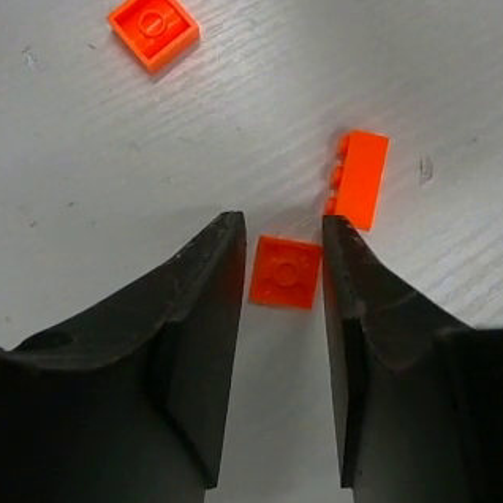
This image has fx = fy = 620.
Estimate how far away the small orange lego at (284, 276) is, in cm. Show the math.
True span ≈ 1.6 cm
Opposite edges: (280, 306), (291, 241)
Apparent span = √((291 - 280)² + (306 - 241)²) = 66 px
Distance = focal length × true span / apparent span = 620 × 1.6 / 66 = 15.0 cm
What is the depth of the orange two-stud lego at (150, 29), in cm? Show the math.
True span ≈ 1.6 cm
Opposite edges: (129, 47), (181, 5)
Apparent span = √((181 - 129)² + (47 - 5)²) = 67 px
Distance = focal length × true span / apparent span = 620 × 1.6 / 67 = 14.8 cm
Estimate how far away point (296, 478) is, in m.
0.15
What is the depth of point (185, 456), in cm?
8.3
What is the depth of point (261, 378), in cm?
15.3
